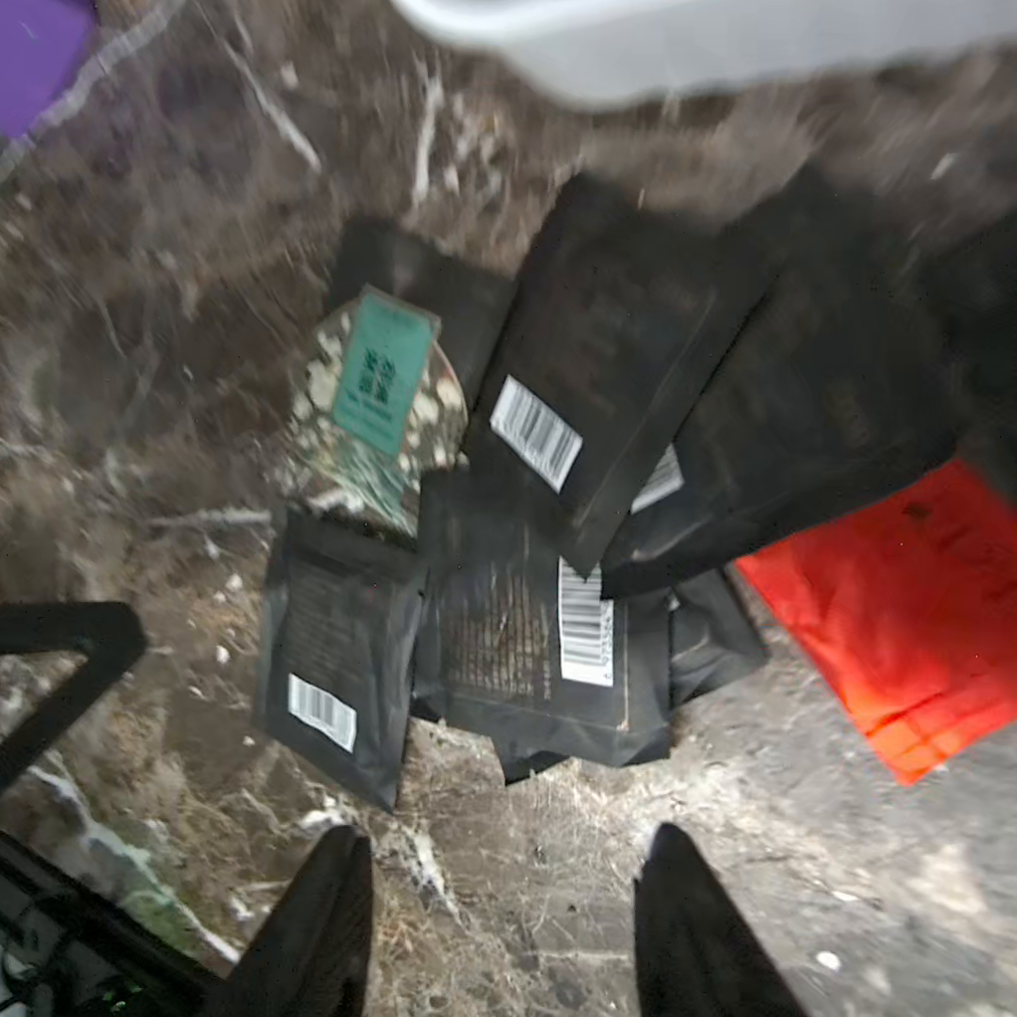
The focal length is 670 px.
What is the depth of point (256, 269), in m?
0.282
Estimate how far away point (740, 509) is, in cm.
16.4
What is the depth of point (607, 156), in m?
0.201
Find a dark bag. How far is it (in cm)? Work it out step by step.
Location: (340, 581)
Edges: (322, 770), (351, 527)
Size in the image = sqrt((351 - 322)^2 + (770 - 527)^2) = 245 px
True size ≈ 8.9 cm
Depth = focal length * true size / size in the image = 670 * 8.9 / 245 = 24.3 cm
